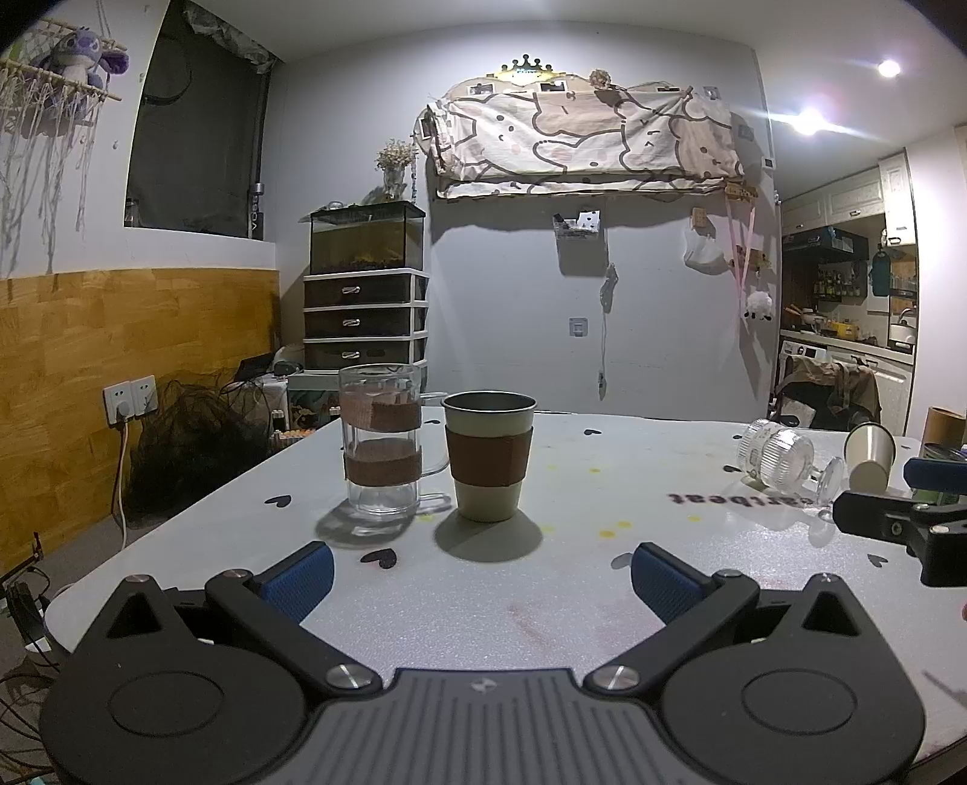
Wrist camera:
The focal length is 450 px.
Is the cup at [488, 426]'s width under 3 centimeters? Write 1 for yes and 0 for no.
0
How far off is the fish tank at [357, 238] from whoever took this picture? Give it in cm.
approx. 115.6 centimeters
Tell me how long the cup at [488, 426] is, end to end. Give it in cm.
approx. 12.2 centimeters
